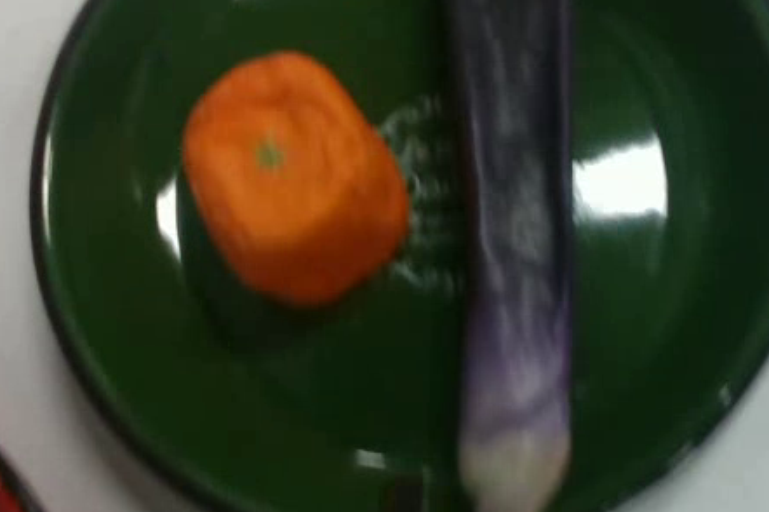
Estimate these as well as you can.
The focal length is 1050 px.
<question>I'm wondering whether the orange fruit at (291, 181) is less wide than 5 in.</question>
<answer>yes</answer>
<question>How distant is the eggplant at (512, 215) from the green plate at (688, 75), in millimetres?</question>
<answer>approx. 83 mm</answer>
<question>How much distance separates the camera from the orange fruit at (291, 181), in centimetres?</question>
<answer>approx. 27.8 cm</answer>
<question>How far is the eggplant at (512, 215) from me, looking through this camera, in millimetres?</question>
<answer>approx. 287 mm</answer>
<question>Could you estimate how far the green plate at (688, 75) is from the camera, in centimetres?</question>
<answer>approx. 32.7 cm</answer>
